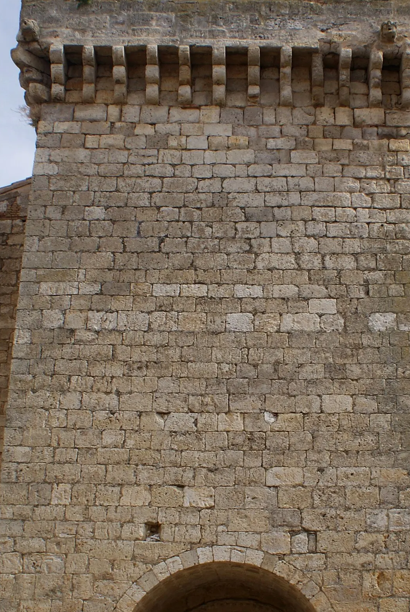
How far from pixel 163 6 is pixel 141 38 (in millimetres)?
527

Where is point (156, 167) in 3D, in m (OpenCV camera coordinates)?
(-0.55, -1.58, 9.84)

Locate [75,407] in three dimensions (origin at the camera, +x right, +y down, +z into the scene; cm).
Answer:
(-131, 104, 888)

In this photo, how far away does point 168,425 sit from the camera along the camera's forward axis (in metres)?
8.77

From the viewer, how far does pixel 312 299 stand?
918 centimetres

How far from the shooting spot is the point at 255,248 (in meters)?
9.41

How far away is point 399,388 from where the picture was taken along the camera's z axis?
8829 mm

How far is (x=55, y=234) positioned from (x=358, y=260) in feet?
11.0

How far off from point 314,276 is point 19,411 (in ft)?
11.2

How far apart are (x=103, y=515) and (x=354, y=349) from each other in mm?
3065

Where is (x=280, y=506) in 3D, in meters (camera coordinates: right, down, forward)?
(0.74, 1.97, 8.44)

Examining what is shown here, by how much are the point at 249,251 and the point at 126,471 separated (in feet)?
8.82

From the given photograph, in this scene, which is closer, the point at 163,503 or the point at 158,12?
the point at 163,503

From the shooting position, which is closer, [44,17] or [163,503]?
[163,503]

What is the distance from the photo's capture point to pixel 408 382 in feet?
29.0

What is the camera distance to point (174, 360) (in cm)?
900

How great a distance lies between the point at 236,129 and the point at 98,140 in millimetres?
1588

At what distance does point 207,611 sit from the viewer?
1018 cm

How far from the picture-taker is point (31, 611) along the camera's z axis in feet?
27.1

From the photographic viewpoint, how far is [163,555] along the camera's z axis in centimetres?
834
